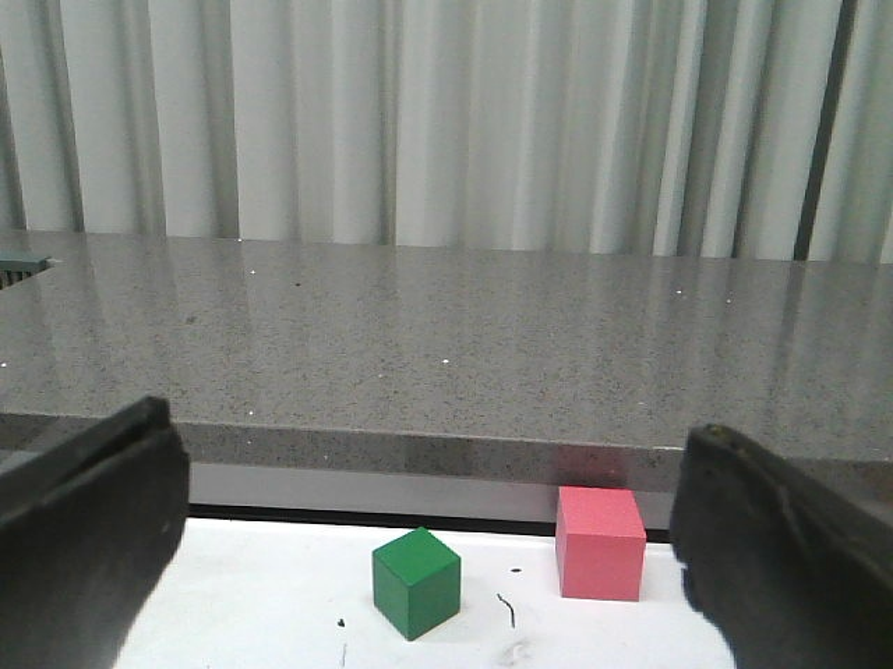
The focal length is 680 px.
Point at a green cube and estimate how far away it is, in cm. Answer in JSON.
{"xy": [416, 577], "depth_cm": 48.4}
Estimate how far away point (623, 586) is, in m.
0.528
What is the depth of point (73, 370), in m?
0.689
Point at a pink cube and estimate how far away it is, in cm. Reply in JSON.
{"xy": [600, 533], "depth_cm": 51.5}
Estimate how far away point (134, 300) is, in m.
0.888
